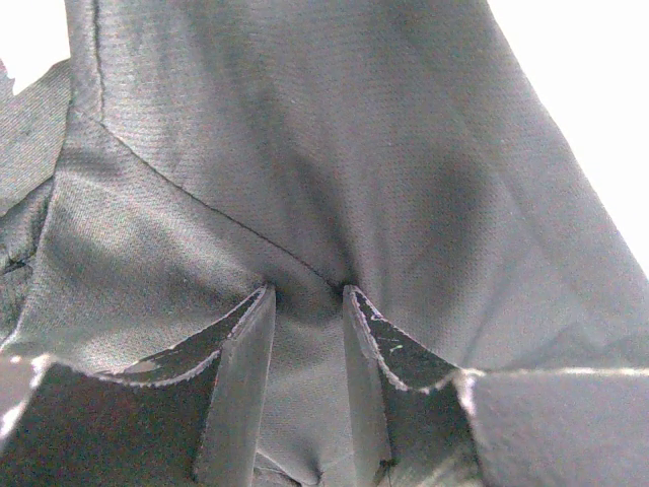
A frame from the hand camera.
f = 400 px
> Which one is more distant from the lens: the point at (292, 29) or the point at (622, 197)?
point at (622, 197)
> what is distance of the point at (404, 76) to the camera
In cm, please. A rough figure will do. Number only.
12
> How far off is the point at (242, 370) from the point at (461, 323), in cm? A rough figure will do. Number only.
10
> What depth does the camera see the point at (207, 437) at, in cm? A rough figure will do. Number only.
7
